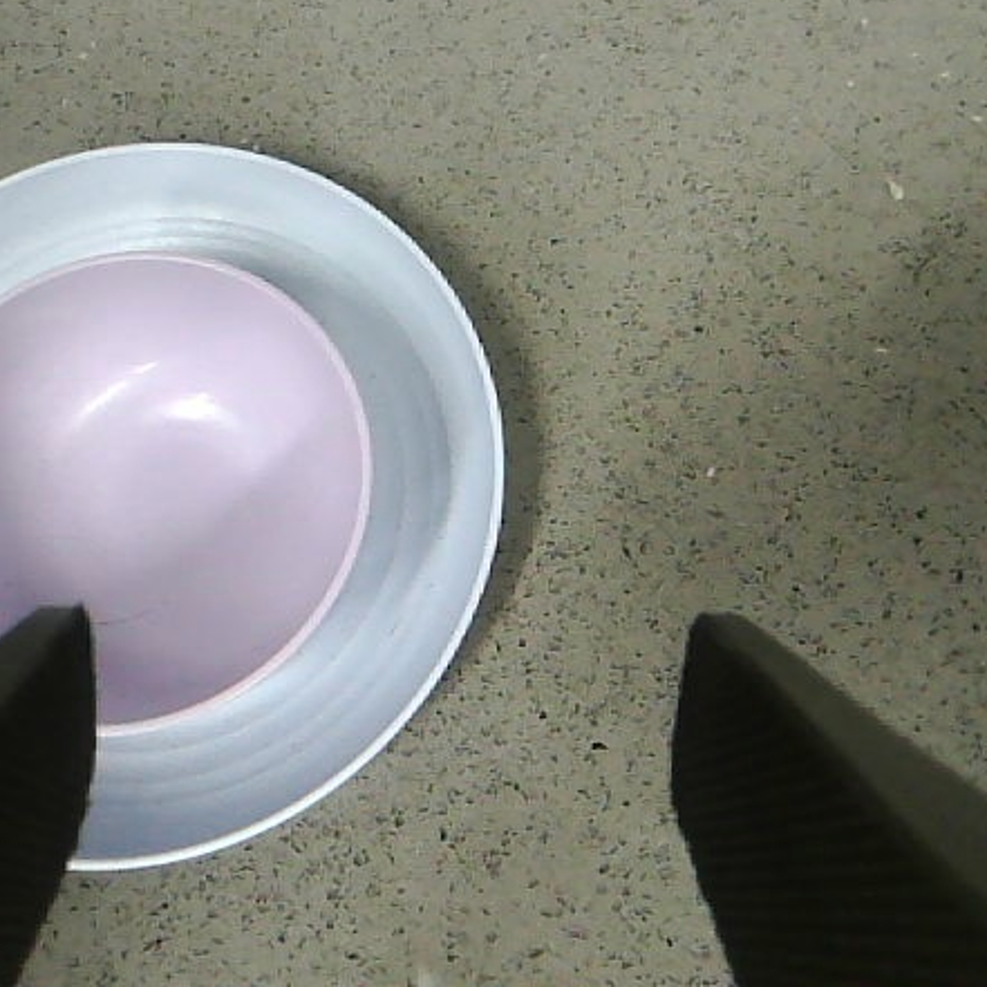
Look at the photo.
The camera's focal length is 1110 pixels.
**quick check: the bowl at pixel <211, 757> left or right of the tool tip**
Left

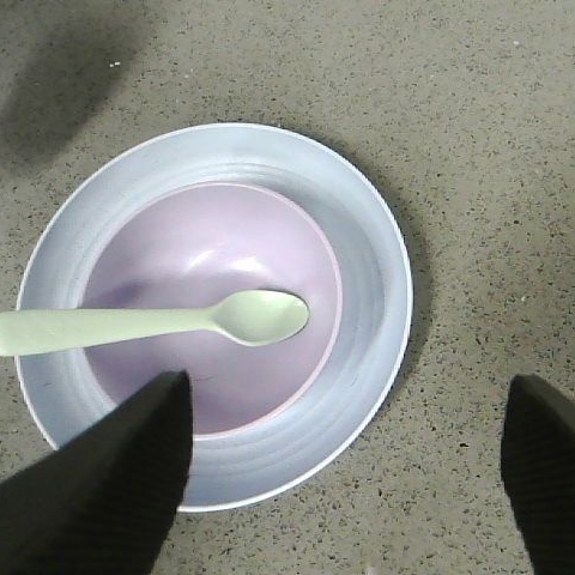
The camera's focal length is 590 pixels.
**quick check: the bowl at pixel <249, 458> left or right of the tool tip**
Left

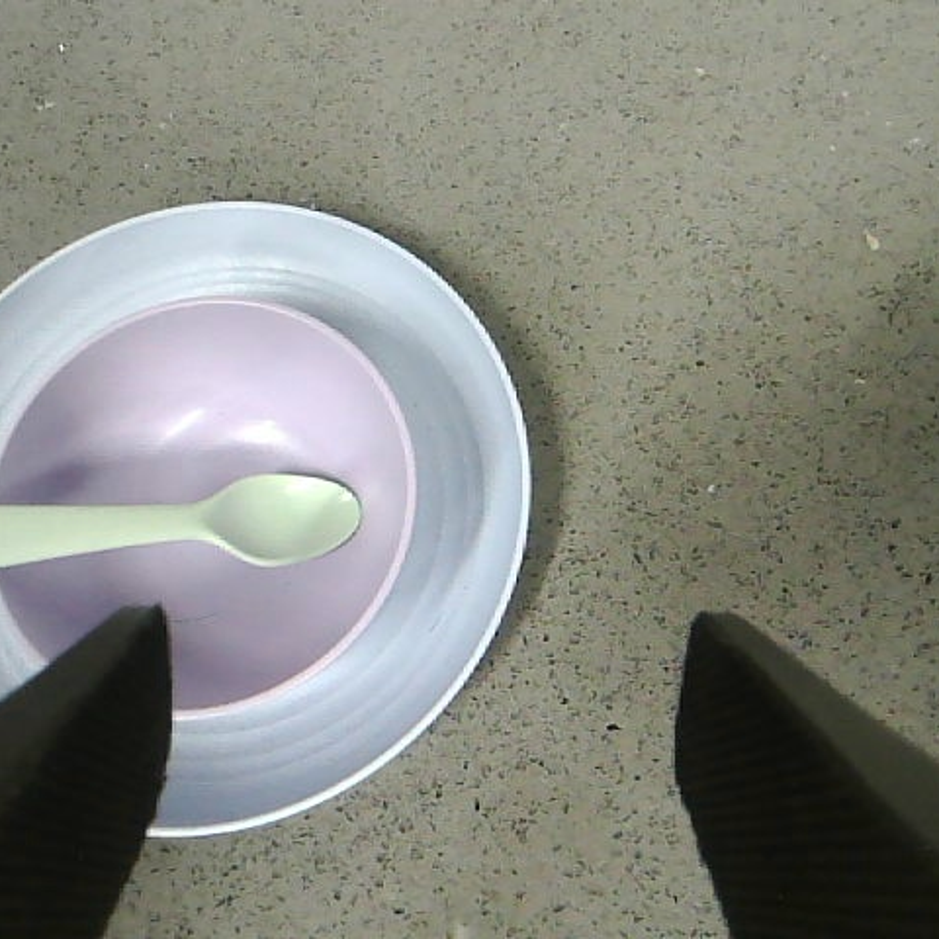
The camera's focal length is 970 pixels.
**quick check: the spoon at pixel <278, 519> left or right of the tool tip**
Left

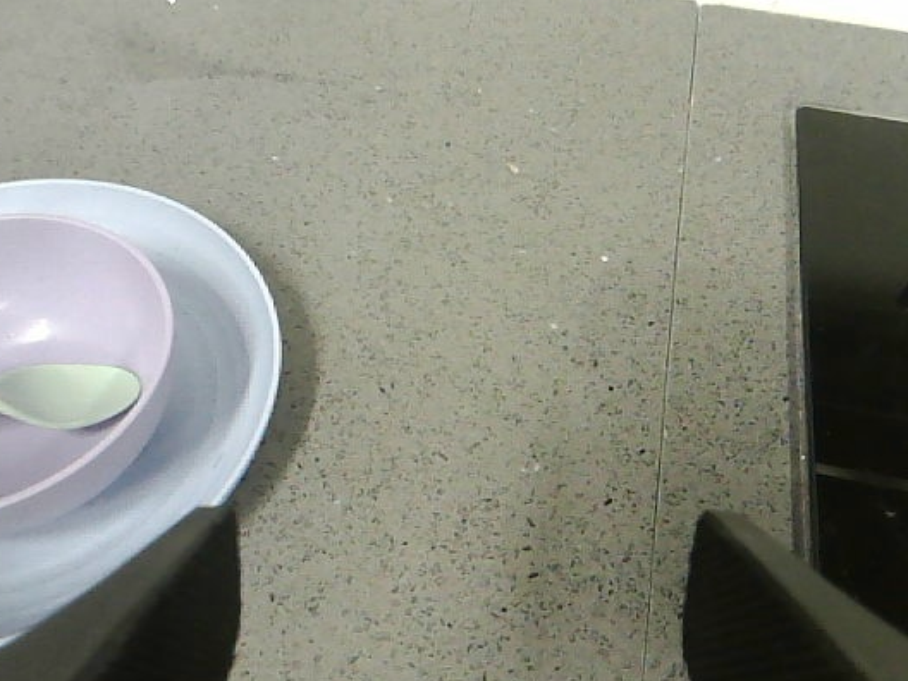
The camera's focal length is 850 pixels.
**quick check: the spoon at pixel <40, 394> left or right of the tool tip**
Left

